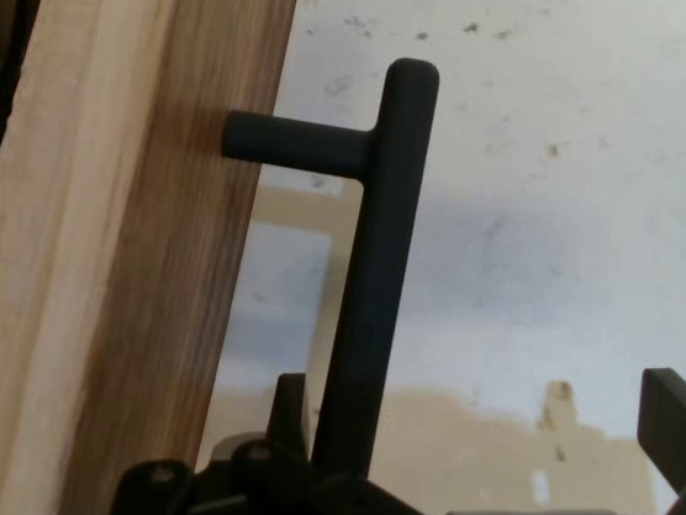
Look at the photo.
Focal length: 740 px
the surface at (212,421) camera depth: 261 millimetres
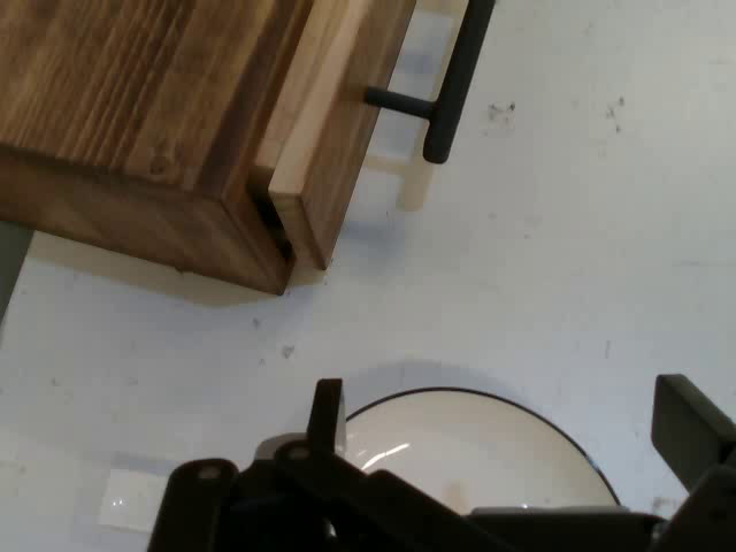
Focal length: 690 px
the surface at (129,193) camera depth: 335 millimetres
